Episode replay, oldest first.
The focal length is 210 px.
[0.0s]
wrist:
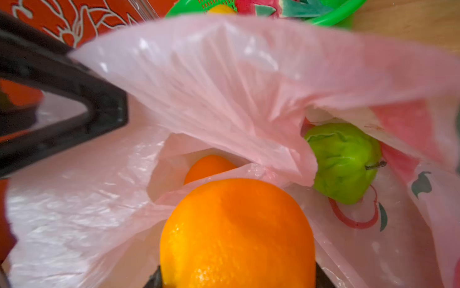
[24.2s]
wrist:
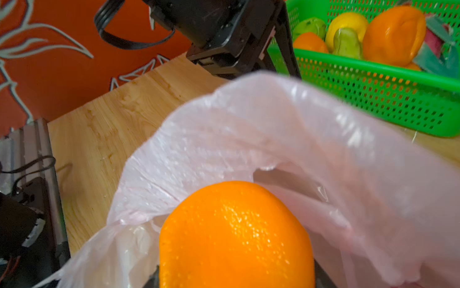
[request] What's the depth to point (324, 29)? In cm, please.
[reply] About 41.7 cm from the camera.
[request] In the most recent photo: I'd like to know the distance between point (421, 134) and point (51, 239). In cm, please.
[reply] They're about 53.3 cm apart.
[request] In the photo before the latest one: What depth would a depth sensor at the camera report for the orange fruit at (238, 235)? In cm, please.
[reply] It's about 7.1 cm away.
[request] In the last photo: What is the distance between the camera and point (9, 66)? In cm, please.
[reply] Approximately 44.4 cm.
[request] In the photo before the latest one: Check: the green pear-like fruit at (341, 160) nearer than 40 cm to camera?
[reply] Yes
